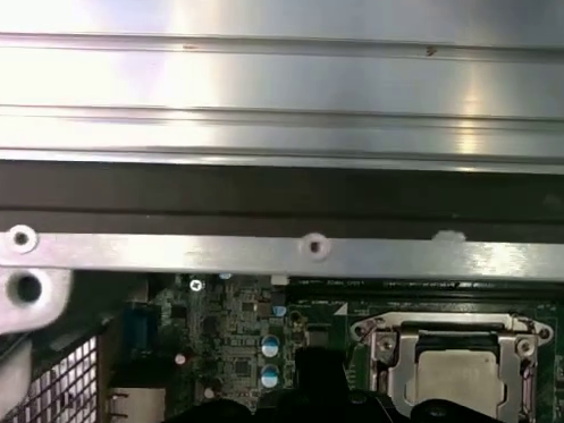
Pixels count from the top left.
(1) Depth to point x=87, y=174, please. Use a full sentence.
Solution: The distance between the lens and point x=87, y=174 is 76 mm.
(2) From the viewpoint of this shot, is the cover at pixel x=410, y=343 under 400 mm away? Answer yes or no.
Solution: Yes.
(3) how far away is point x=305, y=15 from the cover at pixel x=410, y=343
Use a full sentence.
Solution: Measured point to point, the cover at pixel x=410, y=343 and point x=305, y=15 are 181 mm apart.
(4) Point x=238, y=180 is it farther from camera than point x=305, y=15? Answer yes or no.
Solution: No.
